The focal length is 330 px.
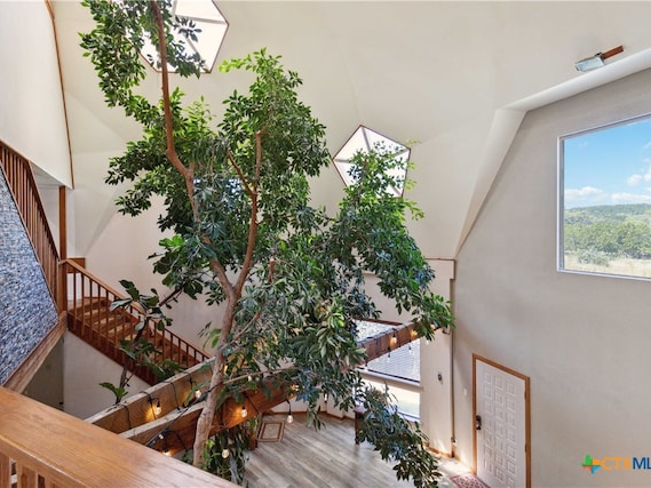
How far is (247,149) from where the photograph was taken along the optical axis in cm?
290

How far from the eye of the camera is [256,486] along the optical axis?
4785mm

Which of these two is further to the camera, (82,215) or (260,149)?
(82,215)

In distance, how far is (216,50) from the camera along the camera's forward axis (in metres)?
4.77

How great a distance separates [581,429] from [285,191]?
429 centimetres

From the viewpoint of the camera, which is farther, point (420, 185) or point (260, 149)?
point (420, 185)

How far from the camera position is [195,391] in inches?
119

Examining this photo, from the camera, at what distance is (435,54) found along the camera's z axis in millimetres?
3701

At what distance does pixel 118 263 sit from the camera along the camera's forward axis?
6232 millimetres

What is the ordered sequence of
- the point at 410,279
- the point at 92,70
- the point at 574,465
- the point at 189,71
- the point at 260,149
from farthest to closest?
the point at 92,70, the point at 574,465, the point at 410,279, the point at 260,149, the point at 189,71

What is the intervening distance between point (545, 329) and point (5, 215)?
18.9 ft

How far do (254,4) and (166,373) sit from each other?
4.81 m

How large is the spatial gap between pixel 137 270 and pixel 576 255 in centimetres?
704

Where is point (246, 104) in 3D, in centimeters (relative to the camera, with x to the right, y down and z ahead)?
(-64, -113, 263)

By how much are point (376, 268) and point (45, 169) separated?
4.50m

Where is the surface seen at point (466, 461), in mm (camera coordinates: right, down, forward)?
(2257, 3509, 5390)

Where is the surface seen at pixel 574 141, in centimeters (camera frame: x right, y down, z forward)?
(284, -118, 388)

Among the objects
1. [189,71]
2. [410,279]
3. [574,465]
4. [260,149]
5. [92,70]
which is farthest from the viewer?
[92,70]

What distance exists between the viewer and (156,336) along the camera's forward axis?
529 centimetres

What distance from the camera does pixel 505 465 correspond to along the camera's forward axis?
15.6 feet

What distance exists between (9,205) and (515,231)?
555 cm

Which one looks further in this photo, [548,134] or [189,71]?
[548,134]

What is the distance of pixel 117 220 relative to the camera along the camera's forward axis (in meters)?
6.17
